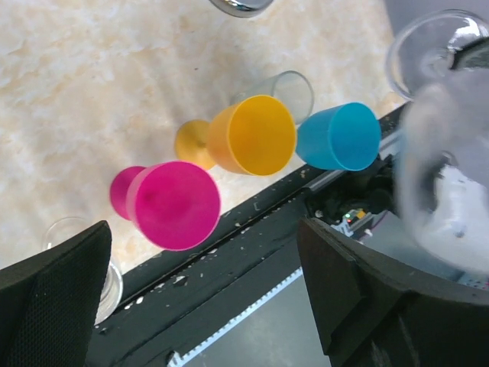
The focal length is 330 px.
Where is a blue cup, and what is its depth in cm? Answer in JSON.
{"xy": [339, 134], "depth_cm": 42.7}
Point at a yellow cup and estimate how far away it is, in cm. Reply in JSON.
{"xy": [247, 139], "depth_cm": 37.6}
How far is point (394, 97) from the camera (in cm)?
66.3
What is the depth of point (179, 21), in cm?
46.5
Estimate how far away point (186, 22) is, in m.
0.470
